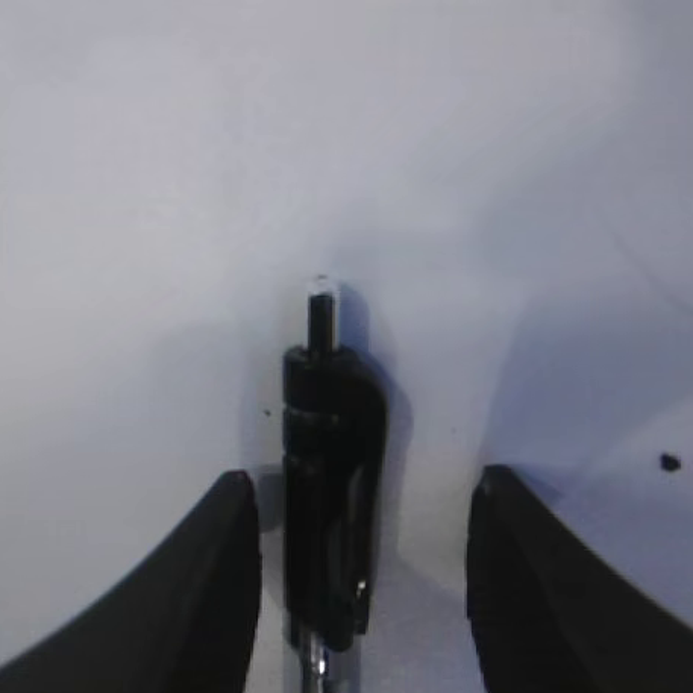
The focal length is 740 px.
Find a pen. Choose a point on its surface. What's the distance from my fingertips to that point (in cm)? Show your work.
Where the fingertips would meet: at (360, 491), depth ≈ 12.1 cm
Pen: at (332, 395), depth ≈ 11.1 cm
Ahead = object depth - fingertip depth = 11.1 - 12.1 = -1.0 cm
Right of the fingertips ≈ -0.4 cm
Down from the fingertips ≈ -1.7 cm
Total distance = sqrt(ahead^2 + right^2 + down^2) = sqrt((-1.0)^2 + (-0.4)^2 + (-1.7)^2) = 2.0 cm
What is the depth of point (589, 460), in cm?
11.7
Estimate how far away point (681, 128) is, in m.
0.10
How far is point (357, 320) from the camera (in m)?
0.12
